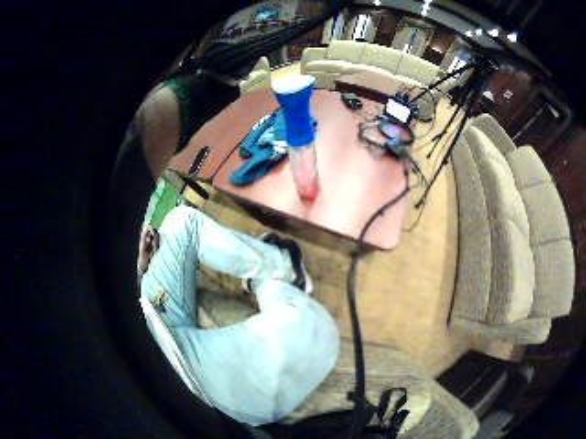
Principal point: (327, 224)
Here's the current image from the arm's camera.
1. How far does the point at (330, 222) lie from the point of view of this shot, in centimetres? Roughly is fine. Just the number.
34
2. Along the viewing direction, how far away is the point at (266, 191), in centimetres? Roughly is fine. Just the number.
36
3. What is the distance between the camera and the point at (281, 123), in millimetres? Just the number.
377
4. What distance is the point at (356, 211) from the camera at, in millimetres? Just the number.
350
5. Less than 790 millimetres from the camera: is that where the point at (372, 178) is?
Yes
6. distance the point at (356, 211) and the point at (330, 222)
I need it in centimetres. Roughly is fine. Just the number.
7
